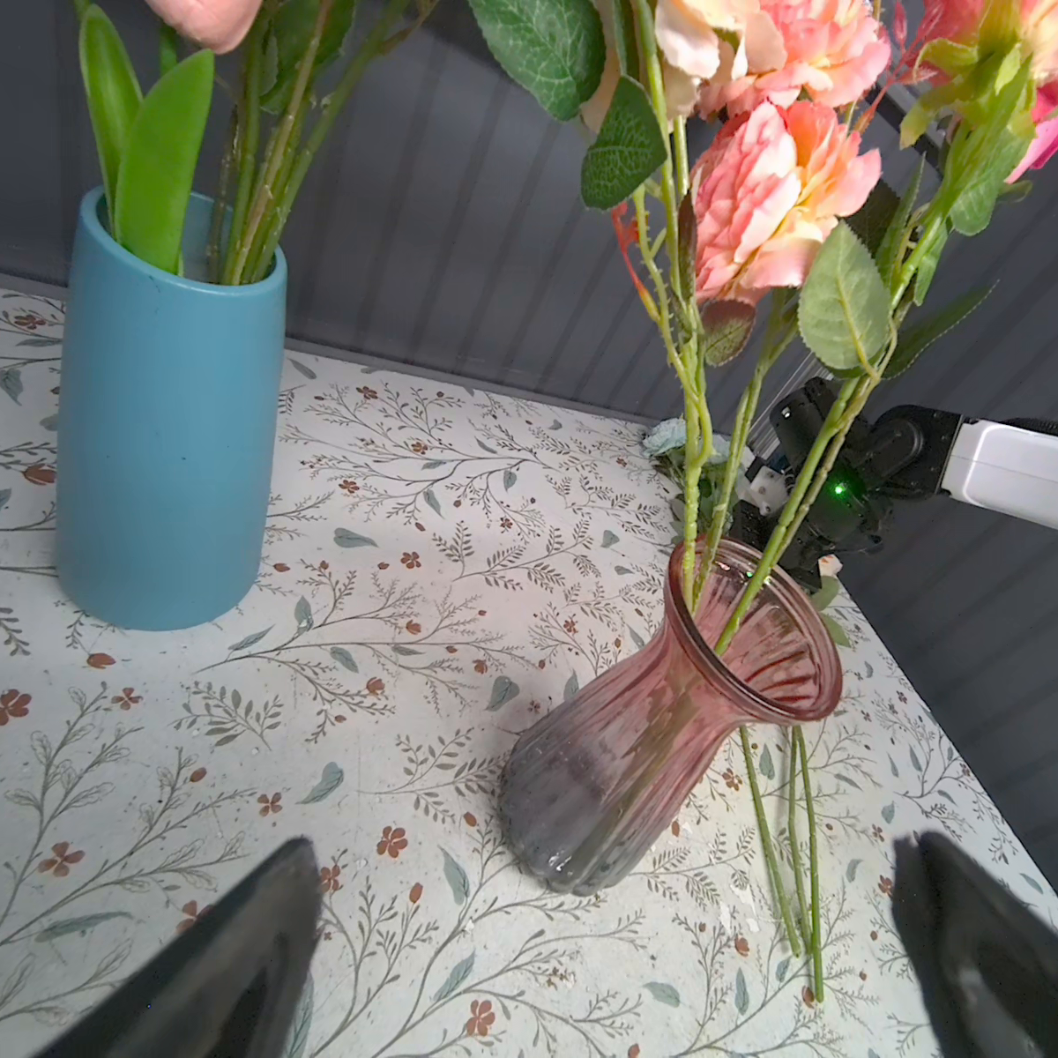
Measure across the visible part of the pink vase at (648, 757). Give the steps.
Real size ≈ 21.9 cm
Opposite edges: (545, 882), (793, 582)
Size in pixels = sqrt((793 - 545)^2 + (882 - 582)^2) = 389 px
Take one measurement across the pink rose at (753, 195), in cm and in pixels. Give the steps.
Real size ≈ 5.2 cm
Opposite edges: (702, 156), (820, 246)
Size in pixels = sqrt((820 - 702)^2 + (246 - 156)^2) = 148 px
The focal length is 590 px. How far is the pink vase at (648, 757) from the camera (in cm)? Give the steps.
Depth = focal length * real size / size in pixels = 590 * 21.9 / 389 = 33.2 cm
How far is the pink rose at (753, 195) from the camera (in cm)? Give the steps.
Depth = focal length * real size / size in pixels = 590 * 5.2 / 148 = 20.7 cm
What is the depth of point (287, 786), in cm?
33.2
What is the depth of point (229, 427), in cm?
27.7
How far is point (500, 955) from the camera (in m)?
0.33
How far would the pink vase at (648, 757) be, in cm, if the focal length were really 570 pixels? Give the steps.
Depth = focal length * real size / size in pixels = 570 * 21.9 / 389 = 32.1 cm
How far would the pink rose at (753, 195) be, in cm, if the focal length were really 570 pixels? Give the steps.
Depth = focal length * real size / size in pixels = 570 * 5.2 / 148 = 20.0 cm
